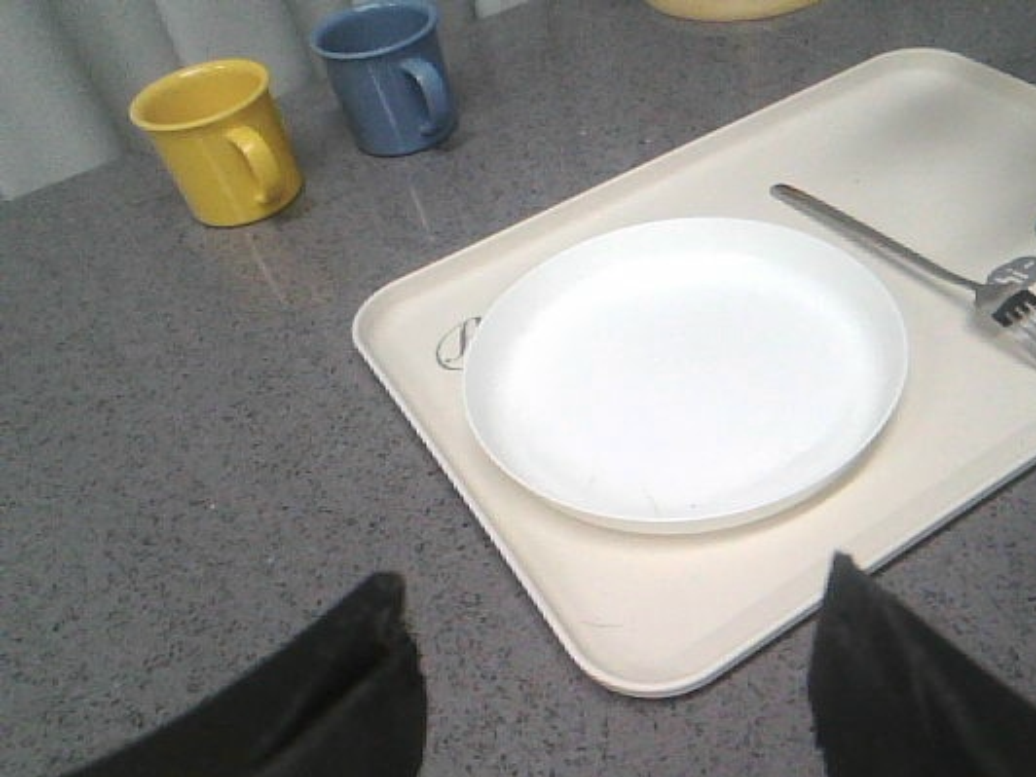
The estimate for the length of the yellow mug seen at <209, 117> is 3.6 inches.
